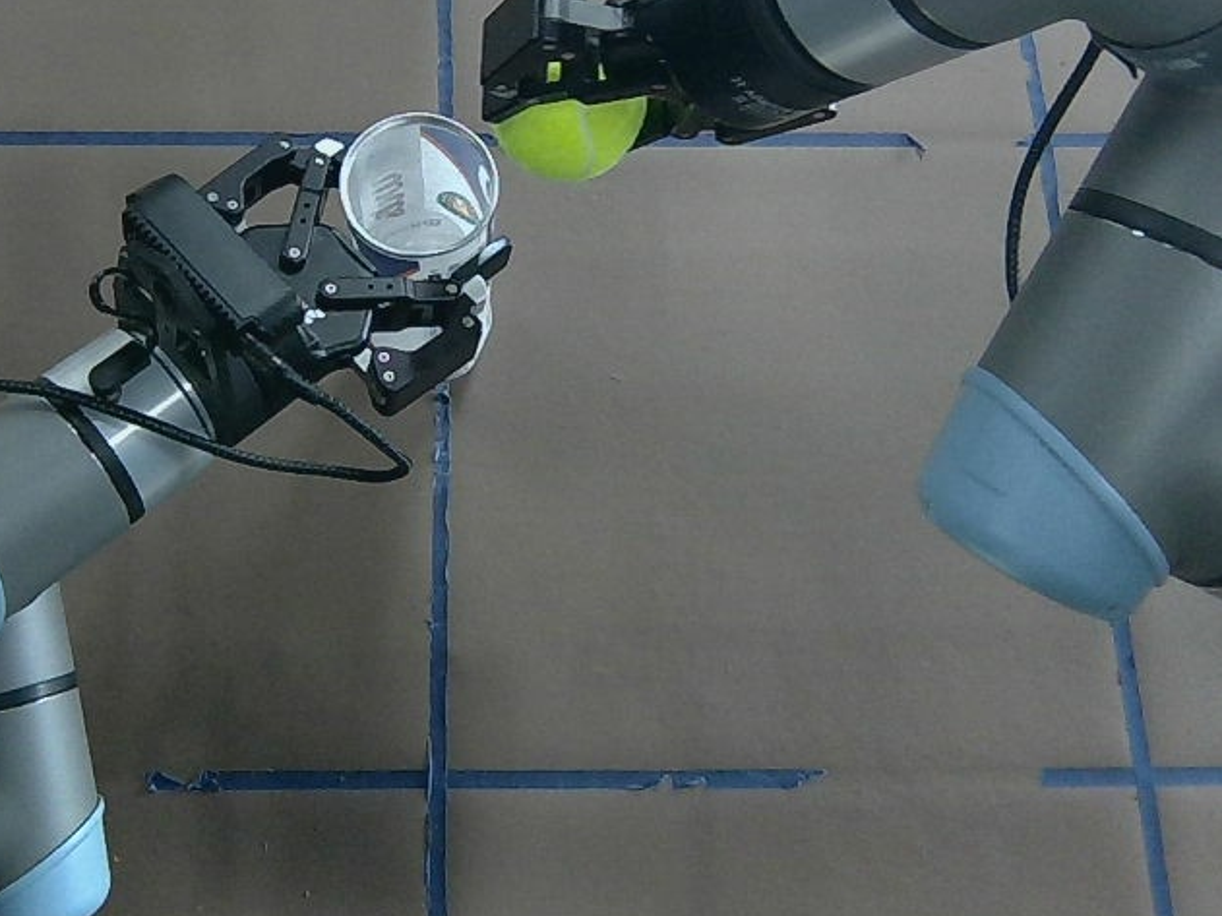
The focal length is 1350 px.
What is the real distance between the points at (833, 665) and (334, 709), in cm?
28.8
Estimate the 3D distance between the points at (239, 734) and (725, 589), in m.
0.291
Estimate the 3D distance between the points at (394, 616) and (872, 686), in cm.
27.7
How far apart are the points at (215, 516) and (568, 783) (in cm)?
25.6
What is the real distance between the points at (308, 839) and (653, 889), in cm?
19.0
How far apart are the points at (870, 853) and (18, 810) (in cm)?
44.8
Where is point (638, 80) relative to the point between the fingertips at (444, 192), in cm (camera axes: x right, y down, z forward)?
7.6, -2.7, -18.1
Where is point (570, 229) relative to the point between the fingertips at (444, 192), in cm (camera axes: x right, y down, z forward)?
7.7, 0.8, 19.4
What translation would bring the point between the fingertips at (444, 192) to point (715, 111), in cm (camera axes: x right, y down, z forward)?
9.9, -1.1, -21.2
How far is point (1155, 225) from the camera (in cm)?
37.8
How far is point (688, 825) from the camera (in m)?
0.748
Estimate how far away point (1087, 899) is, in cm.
73.6
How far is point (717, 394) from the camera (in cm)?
83.6
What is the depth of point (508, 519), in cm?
80.9
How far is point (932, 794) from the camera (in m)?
0.756
